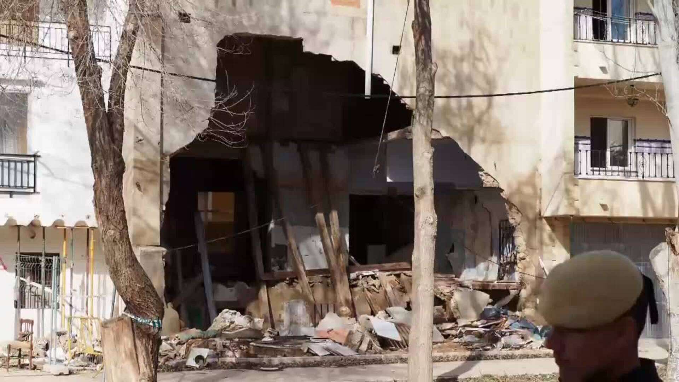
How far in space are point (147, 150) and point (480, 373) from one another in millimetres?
7544

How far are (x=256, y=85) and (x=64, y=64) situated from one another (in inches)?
259

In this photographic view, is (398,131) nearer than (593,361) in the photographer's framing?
No

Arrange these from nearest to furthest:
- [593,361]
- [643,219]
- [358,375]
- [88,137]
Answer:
[593,361] → [88,137] → [358,375] → [643,219]

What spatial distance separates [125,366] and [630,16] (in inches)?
691

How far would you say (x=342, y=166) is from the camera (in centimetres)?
2306

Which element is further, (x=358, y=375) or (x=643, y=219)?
(x=643, y=219)

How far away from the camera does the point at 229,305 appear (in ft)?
70.4

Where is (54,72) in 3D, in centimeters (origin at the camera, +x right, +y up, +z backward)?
(-543, 226, -1653)

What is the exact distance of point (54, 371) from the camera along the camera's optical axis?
1414cm

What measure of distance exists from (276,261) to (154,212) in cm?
555

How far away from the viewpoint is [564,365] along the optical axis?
1.93 metres

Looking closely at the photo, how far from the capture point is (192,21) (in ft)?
56.7

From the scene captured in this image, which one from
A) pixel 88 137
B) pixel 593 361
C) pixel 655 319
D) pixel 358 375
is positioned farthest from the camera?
pixel 358 375

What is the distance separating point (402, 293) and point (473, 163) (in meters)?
3.98

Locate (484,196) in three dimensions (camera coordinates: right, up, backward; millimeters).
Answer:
(3840, -154, -22969)

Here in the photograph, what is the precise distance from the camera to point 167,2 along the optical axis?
498 inches

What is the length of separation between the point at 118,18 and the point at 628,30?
13095 mm

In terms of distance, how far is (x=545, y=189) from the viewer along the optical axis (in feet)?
66.7

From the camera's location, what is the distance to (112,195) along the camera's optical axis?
923 cm

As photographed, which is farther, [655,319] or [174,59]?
[174,59]

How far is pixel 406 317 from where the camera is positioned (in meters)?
19.2

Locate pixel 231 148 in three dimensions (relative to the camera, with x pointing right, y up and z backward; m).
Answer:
(-2.84, 1.12, -22.84)
